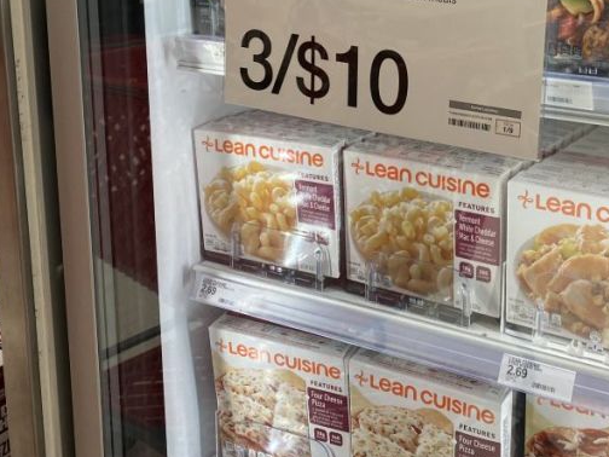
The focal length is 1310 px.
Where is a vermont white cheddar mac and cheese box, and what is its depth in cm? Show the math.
Pixel: (271, 191)
Opposite edges: (236, 114), (311, 272)
Size in the image = √((311 − 236)² + (272 − 114)²) = 175 px
True size ≈ 15.3 cm
Depth = focal length × true size ÷ size in the image = 1310 × 15.3 ÷ 175 = 114.5 cm
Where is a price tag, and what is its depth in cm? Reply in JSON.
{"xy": [389, 11], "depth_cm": 98.0}
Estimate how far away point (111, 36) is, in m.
1.064
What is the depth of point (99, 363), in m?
1.073
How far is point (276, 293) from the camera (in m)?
1.108
